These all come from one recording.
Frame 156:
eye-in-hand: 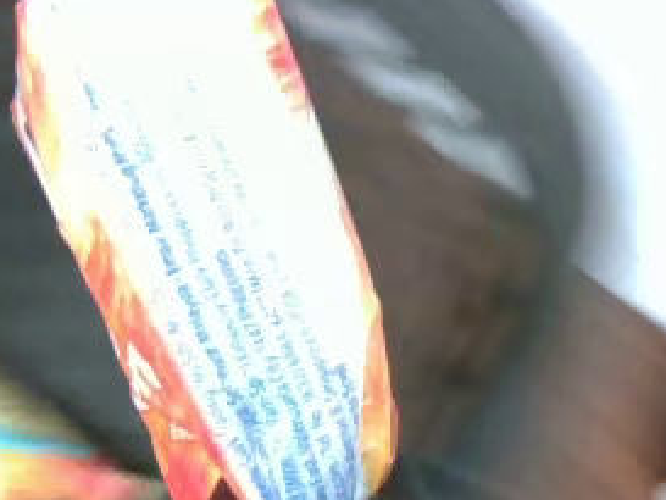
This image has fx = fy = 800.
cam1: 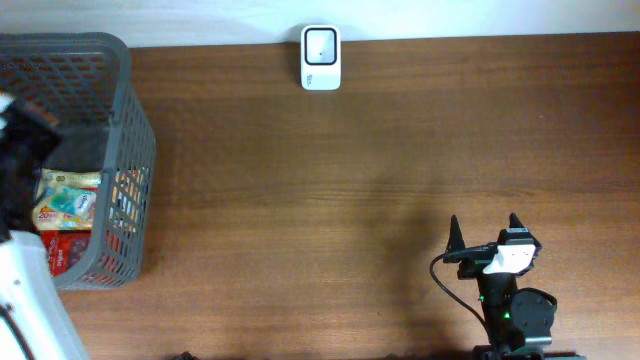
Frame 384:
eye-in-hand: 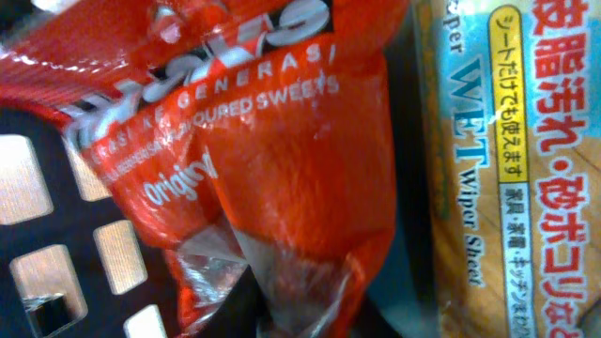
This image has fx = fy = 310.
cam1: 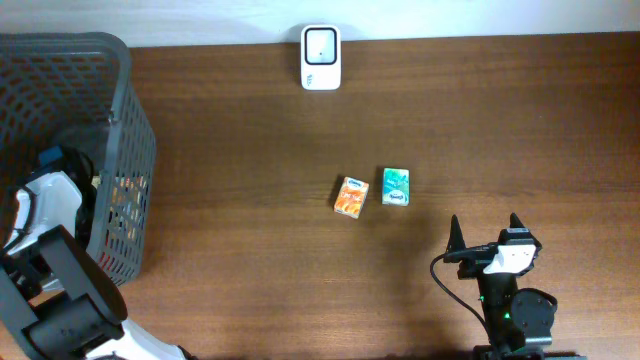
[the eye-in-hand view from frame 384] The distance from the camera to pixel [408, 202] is 0.099 m.
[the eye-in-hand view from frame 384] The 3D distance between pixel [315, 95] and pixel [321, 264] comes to 0.040 m.
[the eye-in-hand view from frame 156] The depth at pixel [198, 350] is 0.077 m.
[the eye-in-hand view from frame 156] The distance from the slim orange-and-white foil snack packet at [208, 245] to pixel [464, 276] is 0.507 m.
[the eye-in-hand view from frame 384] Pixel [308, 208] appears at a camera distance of 0.073 m.
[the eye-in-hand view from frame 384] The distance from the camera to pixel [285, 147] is 0.073 m.
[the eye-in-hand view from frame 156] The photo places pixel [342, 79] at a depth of 0.591 m.
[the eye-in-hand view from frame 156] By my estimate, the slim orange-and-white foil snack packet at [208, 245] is 0.078 m from the camera.
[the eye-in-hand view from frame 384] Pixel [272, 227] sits 0.075 m from the camera.
